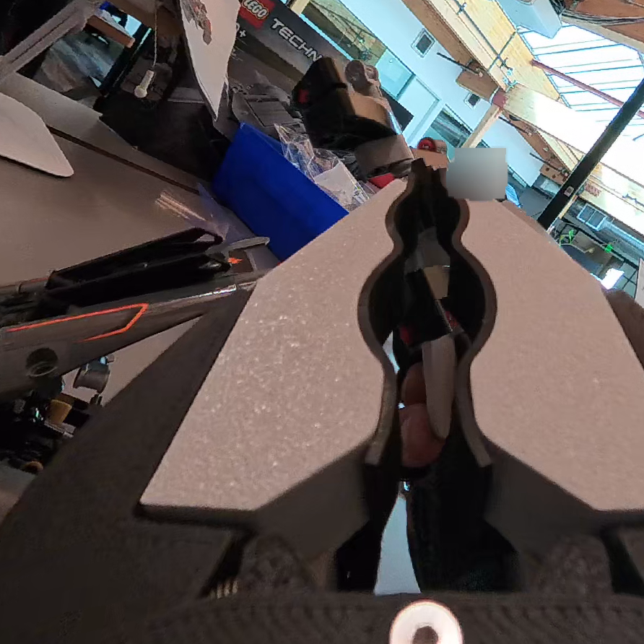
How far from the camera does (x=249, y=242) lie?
0.249 meters

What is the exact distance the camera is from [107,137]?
726 millimetres

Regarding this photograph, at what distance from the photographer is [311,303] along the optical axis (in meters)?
0.094

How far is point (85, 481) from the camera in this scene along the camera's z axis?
2.98 inches

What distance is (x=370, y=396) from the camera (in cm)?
7.9

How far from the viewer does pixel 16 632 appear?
0.065 metres

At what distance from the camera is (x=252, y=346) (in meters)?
0.089

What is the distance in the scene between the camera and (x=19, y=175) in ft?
1.619

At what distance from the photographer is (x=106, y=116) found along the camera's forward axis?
2.532ft
